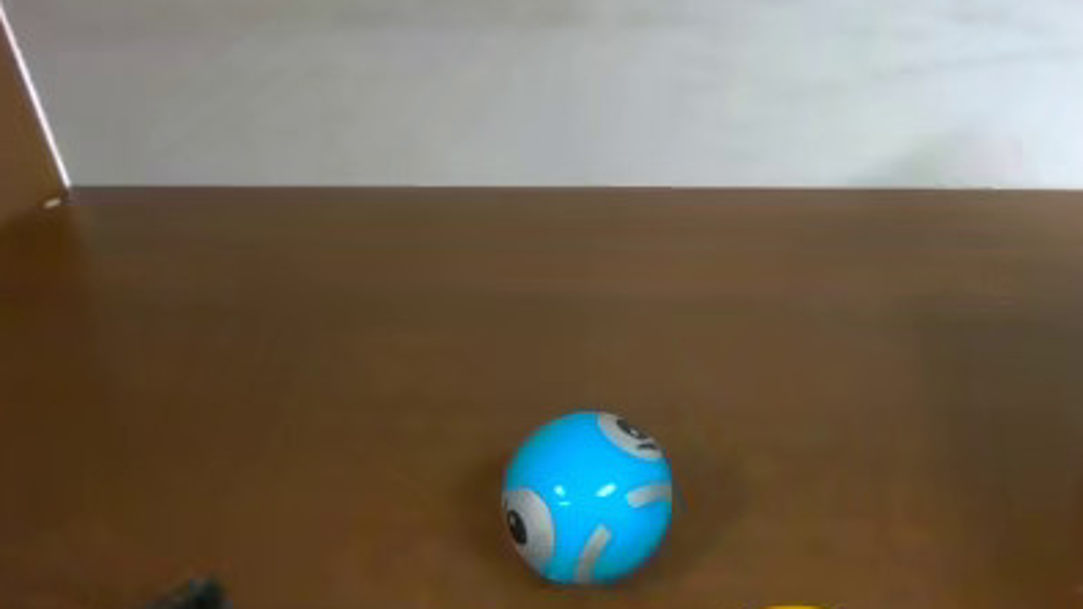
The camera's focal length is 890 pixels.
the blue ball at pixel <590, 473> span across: 5.6 centimeters
